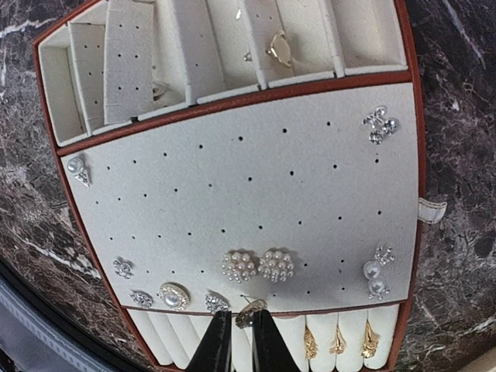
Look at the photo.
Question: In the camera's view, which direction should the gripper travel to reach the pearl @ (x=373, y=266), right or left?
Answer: right

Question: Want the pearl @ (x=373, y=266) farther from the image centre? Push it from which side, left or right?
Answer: left

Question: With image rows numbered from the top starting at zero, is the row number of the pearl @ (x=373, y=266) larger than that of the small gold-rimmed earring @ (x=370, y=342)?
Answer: no

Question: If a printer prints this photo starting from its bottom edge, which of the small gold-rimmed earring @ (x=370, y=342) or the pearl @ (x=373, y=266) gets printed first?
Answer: the small gold-rimmed earring

